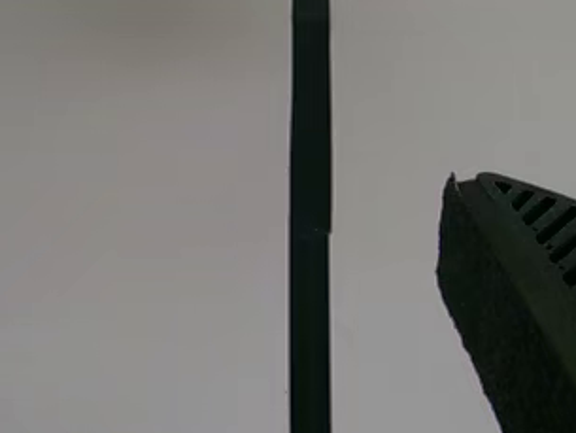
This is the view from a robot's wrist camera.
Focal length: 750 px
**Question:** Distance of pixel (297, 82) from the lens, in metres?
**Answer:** The camera is 0.361 metres from pixel (297, 82).

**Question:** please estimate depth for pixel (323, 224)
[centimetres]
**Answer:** It's 35.0 centimetres away.

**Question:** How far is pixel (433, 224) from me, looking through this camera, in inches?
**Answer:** 13.8 inches from the camera.

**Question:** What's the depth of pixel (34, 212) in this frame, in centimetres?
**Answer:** I'd estimate 34.7 centimetres.

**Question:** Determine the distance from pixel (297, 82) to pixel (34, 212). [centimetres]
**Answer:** Straight line: 14.1 centimetres.

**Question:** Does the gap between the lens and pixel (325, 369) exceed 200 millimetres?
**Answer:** yes

